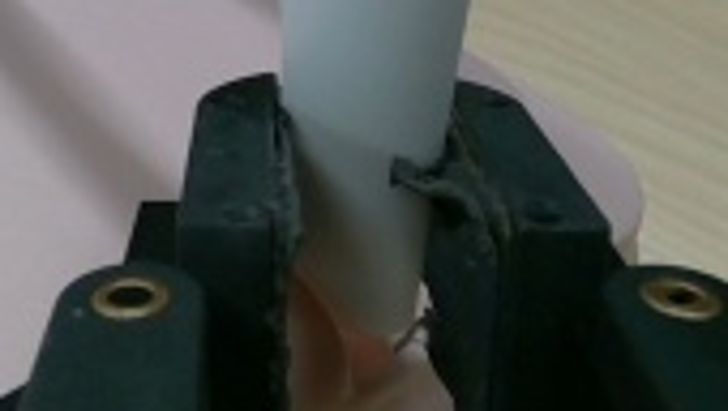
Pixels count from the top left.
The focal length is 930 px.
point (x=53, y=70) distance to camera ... 13.7 cm
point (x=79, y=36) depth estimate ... 15.1 cm
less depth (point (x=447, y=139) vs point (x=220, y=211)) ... point (x=220, y=211)
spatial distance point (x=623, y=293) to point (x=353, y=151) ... 2.9 cm
